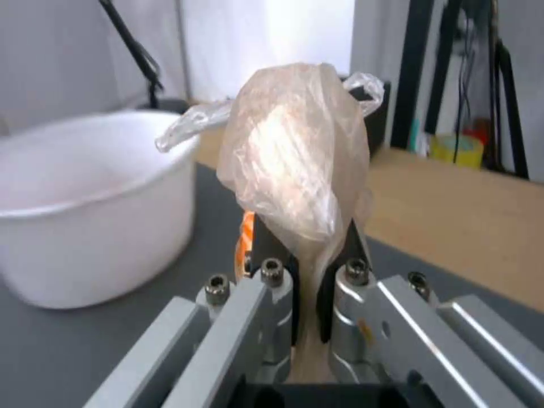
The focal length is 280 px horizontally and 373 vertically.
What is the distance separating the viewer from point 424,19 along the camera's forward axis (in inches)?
22.84

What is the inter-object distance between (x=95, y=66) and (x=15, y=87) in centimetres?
25.7

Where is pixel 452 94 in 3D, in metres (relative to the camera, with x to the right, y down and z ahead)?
(0.972, -0.461, 1.486)

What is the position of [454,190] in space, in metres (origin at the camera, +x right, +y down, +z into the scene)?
(0.269, -0.019, 0.408)

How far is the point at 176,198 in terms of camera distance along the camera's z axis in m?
0.290

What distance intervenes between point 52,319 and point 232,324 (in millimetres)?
272

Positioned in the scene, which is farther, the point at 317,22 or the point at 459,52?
the point at 459,52

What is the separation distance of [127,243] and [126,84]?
1.002 metres

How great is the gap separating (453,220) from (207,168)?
0.368m

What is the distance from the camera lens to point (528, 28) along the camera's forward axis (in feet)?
6.562

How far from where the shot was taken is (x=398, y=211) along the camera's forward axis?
0.370 m

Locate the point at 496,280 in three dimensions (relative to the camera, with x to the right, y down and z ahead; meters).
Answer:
(0.225, 0.054, 0.277)

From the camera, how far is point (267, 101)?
11.7 centimetres

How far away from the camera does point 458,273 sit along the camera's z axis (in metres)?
0.283

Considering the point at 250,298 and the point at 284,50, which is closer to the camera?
the point at 250,298

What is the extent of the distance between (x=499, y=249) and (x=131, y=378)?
381 mm

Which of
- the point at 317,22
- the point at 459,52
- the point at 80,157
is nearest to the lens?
the point at 80,157

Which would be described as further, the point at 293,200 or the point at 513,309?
the point at 513,309

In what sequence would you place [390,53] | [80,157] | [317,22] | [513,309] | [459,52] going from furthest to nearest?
[459,52] > [390,53] > [317,22] > [80,157] > [513,309]

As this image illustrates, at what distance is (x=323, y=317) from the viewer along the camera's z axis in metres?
0.105

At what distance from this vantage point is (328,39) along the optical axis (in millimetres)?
603

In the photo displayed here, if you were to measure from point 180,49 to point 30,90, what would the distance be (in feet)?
1.522

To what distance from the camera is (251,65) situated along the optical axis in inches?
29.35
